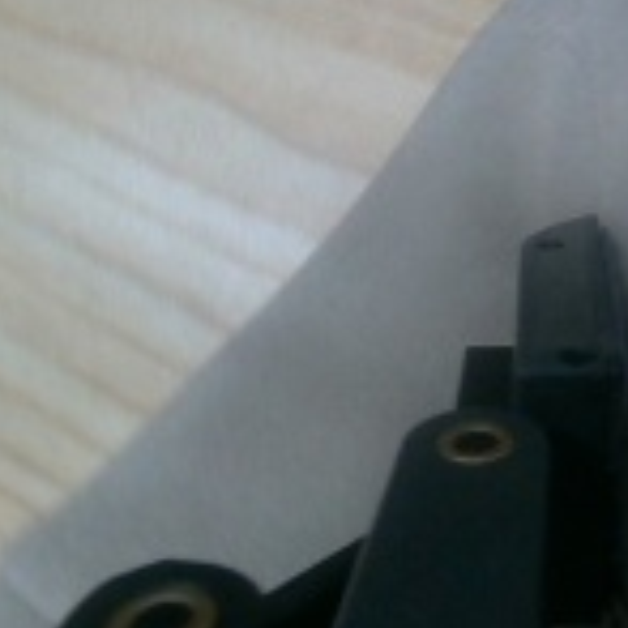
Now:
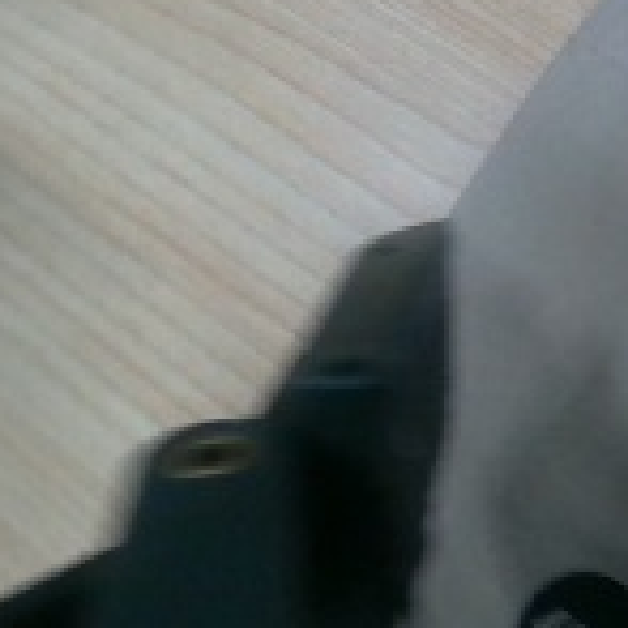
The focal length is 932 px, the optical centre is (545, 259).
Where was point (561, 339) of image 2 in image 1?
out of view
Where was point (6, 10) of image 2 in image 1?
out of view
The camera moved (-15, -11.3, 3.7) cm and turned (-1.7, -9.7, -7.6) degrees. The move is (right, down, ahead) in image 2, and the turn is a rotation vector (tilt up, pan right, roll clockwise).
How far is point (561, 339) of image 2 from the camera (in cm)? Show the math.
Match in image 1: out of view, so can't triangulate
Estimated depth ≈ 11.1 cm
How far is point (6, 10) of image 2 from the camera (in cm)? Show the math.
Match in image 1: out of view, so can't triangulate
Estimated depth ≈ 20.3 cm
